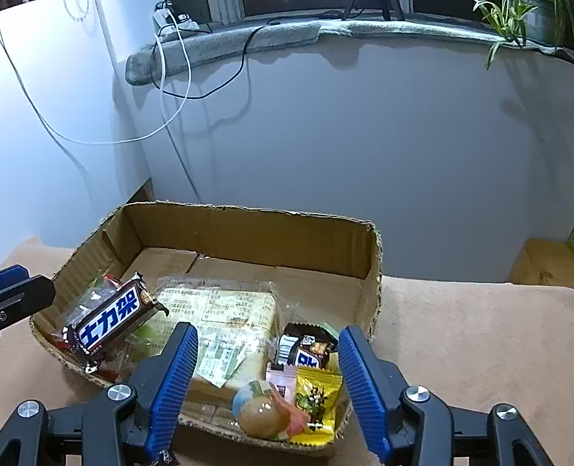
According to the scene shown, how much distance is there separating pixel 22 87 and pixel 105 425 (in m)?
0.601

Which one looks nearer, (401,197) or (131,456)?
(131,456)

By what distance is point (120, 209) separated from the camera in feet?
0.982

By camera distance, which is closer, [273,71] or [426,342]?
[426,342]

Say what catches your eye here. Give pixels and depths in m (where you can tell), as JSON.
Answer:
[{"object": "round candy", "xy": [258, 413], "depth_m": 0.156}, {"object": "dark chocolate bar", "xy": [113, 319], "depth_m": 0.184}, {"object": "yellow packet", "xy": [315, 397], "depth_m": 0.161}, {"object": "plant", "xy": [523, 9]}, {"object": "clear biscuit pack", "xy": [222, 306]}, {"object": "shallow cardboard box", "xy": [248, 218], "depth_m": 0.273}]

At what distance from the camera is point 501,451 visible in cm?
4.9

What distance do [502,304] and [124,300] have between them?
309 millimetres

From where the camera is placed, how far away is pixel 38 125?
422 mm

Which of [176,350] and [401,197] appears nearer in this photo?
[176,350]

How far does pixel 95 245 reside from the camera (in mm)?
275

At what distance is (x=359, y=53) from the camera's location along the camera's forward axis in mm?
493

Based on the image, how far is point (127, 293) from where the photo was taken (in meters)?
0.195

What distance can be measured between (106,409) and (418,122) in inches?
24.42

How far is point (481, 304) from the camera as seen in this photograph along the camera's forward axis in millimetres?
242

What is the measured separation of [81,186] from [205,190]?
30.6cm

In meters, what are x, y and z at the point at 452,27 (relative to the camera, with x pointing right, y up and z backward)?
(0.313, 0.383, -0.446)

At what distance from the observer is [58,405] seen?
19.6 centimetres

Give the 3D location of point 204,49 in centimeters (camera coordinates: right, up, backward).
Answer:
(-15.3, 36.1, -53.6)
